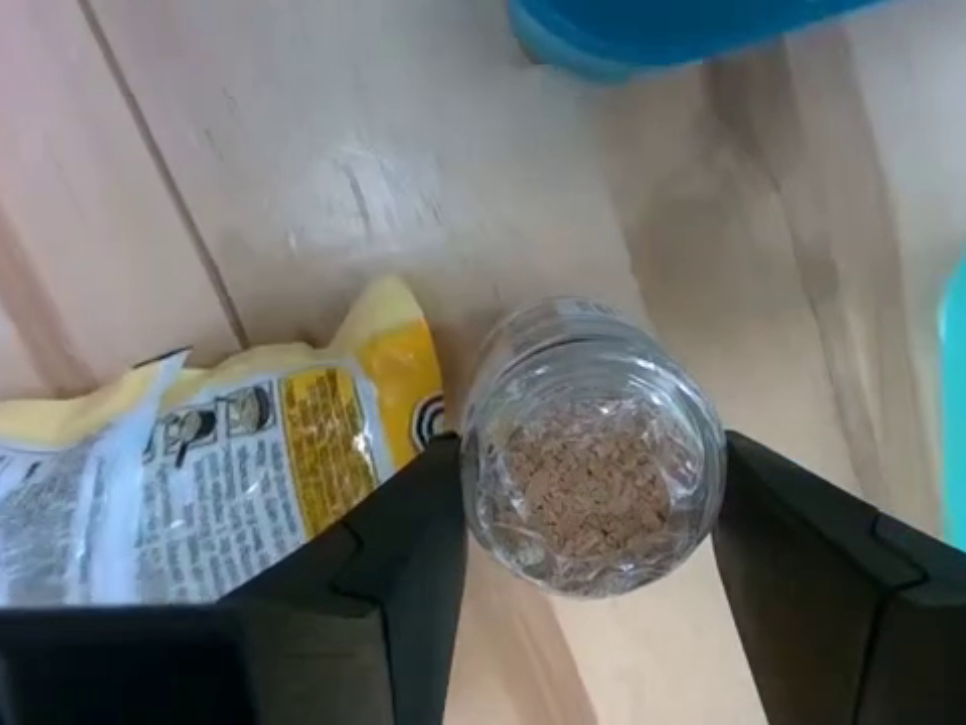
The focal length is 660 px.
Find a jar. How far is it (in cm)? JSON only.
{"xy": [592, 433], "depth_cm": 8.5}
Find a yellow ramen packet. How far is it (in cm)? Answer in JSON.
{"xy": [127, 494], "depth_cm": 11.1}
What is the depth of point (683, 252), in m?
0.145
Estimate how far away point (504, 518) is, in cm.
8.7
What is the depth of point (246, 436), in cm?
11.6
